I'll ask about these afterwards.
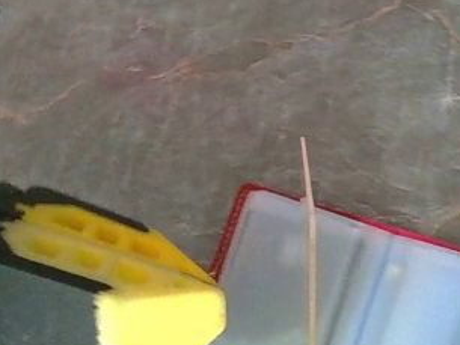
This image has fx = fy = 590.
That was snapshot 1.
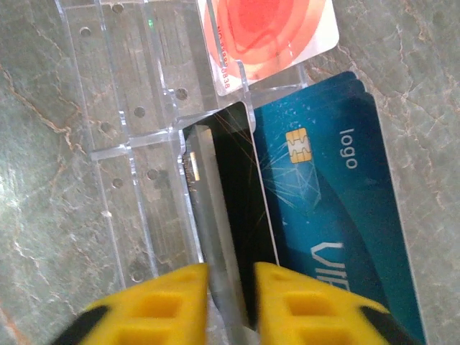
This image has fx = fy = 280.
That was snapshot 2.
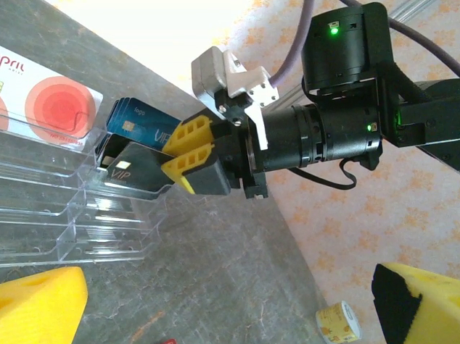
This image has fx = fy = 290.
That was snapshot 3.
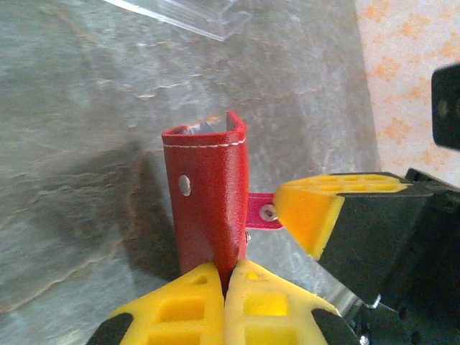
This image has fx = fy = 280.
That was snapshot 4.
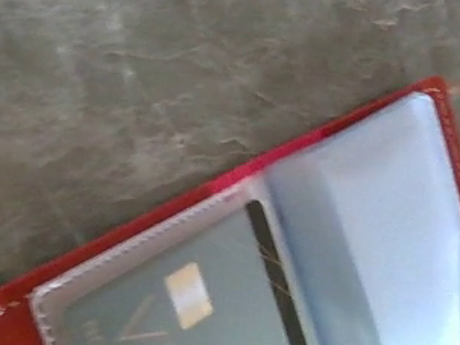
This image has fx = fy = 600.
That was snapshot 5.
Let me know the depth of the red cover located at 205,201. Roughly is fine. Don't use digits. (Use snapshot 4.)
Eight centimetres.
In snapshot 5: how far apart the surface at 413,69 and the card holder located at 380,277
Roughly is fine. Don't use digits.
Eight centimetres.
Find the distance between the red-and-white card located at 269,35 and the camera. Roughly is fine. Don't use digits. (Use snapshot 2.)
Ten centimetres.
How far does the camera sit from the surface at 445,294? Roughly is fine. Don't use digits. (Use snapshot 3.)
Seven centimetres.
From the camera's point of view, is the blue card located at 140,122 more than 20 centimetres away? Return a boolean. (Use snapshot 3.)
True
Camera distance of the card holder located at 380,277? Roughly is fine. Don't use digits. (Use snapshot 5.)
Fifteen centimetres.
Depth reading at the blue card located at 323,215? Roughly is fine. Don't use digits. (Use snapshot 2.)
Nine centimetres.
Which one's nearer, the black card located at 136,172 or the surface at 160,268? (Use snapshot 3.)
The black card located at 136,172.
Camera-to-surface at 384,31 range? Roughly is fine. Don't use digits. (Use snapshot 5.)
Nineteen centimetres.
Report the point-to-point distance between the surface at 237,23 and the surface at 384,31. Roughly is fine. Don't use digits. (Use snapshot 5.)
Six centimetres.
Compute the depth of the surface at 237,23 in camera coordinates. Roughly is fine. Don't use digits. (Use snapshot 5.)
Fourteen centimetres.
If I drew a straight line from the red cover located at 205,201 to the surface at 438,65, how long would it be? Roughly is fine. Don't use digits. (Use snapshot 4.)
Seventy centimetres.
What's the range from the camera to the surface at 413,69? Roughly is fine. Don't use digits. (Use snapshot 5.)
Twenty centimetres.
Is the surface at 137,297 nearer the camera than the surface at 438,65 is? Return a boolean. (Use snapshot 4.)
True
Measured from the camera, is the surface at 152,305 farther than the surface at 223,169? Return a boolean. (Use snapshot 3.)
True
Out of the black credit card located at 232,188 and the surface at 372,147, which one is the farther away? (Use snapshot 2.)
The black credit card located at 232,188.
